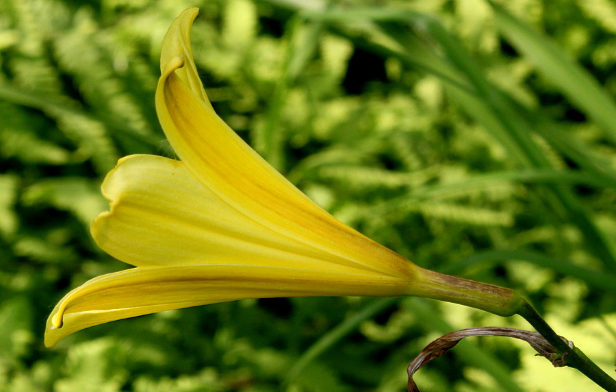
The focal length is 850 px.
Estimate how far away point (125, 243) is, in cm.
18.0
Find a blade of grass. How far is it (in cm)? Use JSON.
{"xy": [339, 335], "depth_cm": 28.7}
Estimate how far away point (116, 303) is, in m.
0.18
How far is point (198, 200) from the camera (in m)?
0.18
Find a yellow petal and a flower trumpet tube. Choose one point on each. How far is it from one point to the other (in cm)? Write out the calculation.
Yellow petal: pixel (198, 290), depth ≈ 17.9 cm
Flower trumpet tube: pixel (230, 227), depth ≈ 18.3 cm
Gap across the image ≈ 1.5 cm
Depth gap = 18.3 - 17.9 = 0.4 cm
Distance = √(gap across the image² + depth gap²) = √(1.5² + 0.4²) = 1.6 cm
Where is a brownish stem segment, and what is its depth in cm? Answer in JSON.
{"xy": [468, 293], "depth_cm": 17.1}
